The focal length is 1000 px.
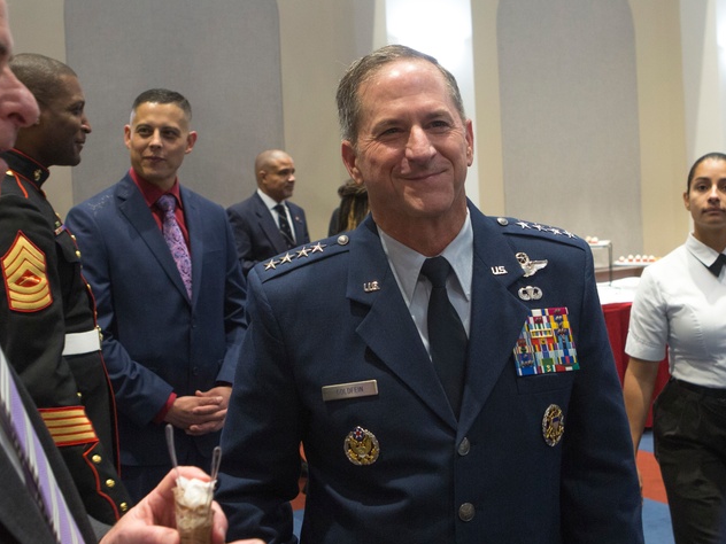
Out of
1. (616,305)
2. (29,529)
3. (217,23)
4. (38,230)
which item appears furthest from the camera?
(217,23)

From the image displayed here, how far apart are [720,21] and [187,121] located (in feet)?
24.0

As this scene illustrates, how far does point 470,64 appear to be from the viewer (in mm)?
8224

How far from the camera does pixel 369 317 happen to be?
71.3 inches

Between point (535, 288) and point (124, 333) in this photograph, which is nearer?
point (535, 288)

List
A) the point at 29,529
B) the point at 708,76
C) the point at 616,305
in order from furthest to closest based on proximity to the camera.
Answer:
the point at 708,76 → the point at 616,305 → the point at 29,529

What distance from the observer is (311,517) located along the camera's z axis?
1.86 m

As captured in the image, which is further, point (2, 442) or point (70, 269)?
point (70, 269)

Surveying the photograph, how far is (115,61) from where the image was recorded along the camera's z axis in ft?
25.1

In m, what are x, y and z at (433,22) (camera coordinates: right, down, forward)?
(0.56, -1.97, 7.98)

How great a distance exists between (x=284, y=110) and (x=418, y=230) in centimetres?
670

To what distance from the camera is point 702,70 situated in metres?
9.85

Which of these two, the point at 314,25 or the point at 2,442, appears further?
the point at 314,25

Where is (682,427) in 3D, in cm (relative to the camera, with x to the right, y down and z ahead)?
(106, 52, 336)

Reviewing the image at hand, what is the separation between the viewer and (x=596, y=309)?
6.36ft

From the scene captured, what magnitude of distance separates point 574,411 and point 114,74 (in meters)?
6.46

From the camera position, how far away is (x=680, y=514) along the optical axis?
3349mm

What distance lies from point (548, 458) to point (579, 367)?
0.18 meters

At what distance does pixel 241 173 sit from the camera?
8242mm

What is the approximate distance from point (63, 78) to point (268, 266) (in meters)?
1.34

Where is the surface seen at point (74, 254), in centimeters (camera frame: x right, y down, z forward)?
(-75, -5, 258)

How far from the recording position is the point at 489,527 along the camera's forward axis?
1.71 metres
